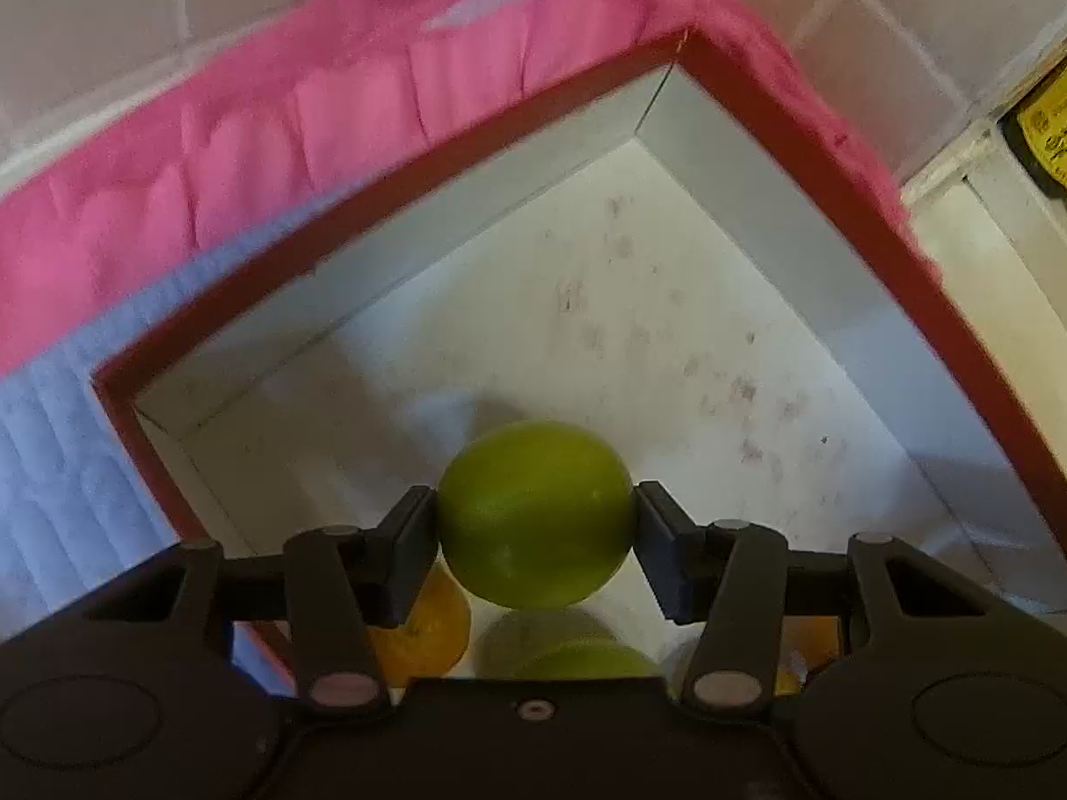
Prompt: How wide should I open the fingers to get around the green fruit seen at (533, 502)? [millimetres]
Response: The real-world width of the green fruit seen at (533, 502) is close to 41 mm.

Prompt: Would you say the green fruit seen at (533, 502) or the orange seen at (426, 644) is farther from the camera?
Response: Of the green fruit seen at (533, 502) and the orange seen at (426, 644), the one farther from the camera is the orange.

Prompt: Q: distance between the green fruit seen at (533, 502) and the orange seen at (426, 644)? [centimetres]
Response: distance from the green fruit seen at (533, 502) to the orange seen at (426, 644) is roughly 5.6 cm

